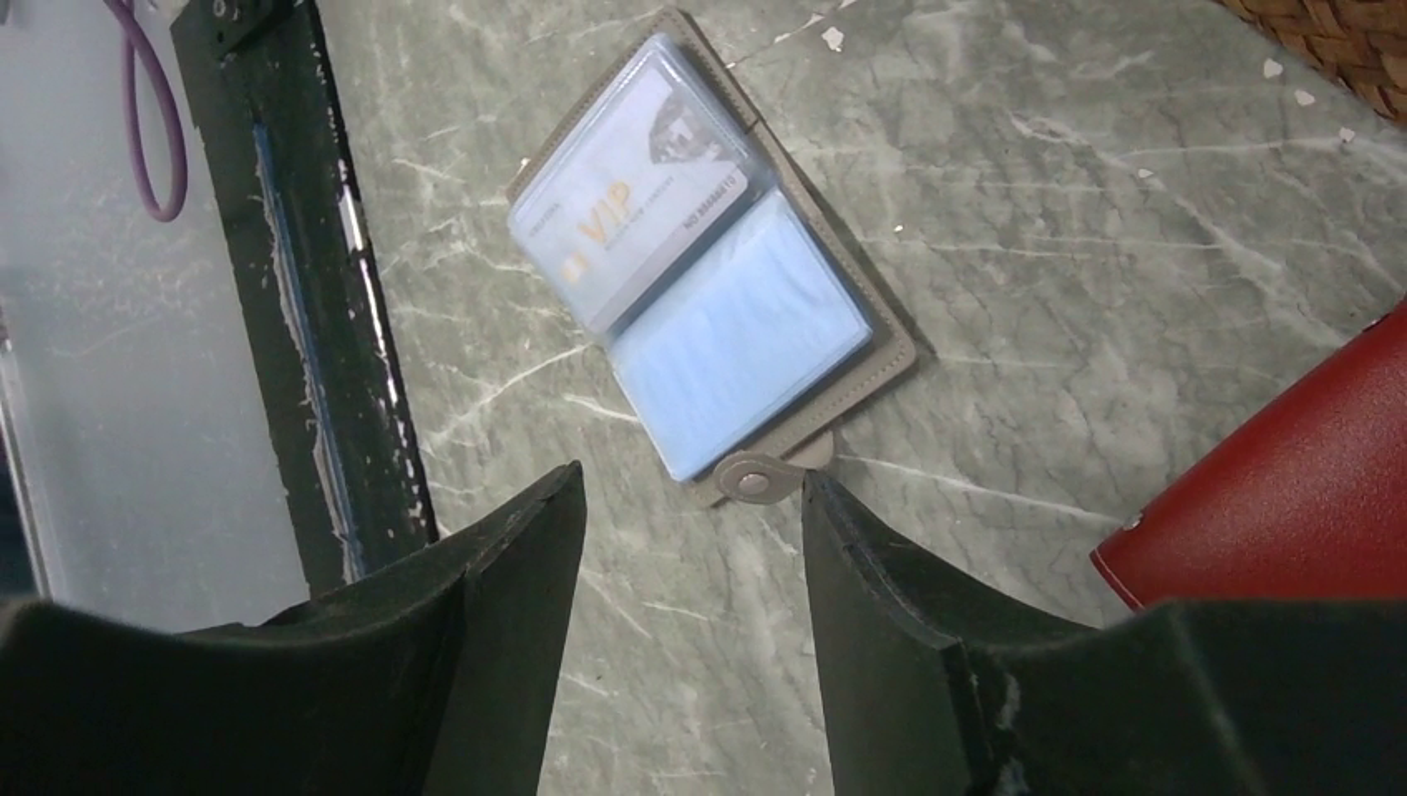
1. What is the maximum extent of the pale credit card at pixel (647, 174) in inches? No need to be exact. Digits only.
4
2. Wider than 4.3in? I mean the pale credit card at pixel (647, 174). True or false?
False
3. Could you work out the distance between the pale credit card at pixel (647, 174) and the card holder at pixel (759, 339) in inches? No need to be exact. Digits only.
3
